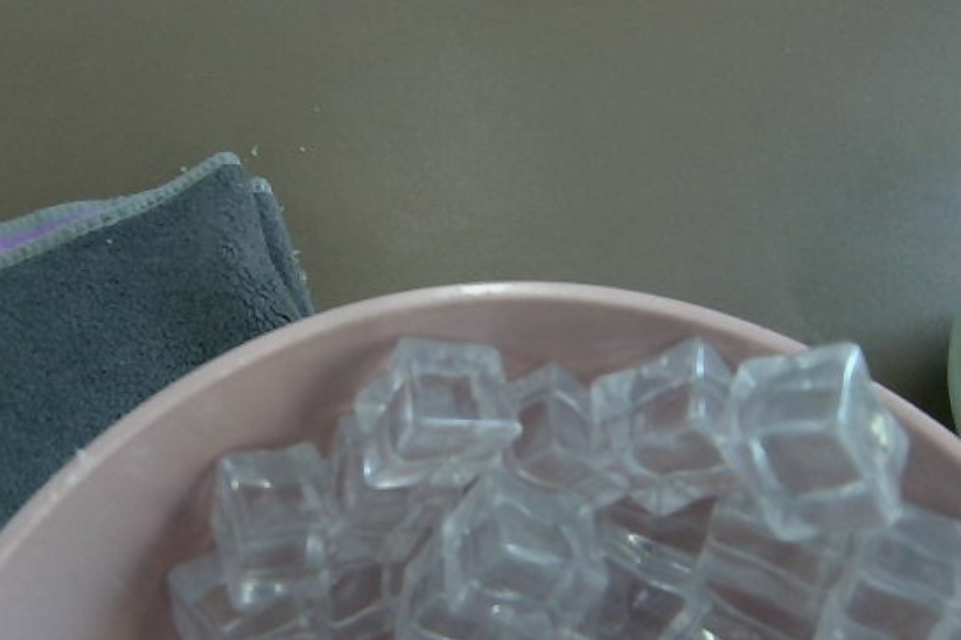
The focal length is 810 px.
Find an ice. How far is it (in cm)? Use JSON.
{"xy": [814, 445], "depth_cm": 14.1}
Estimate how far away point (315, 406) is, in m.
0.151
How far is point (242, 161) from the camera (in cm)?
26.4
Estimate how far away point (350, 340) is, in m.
0.141
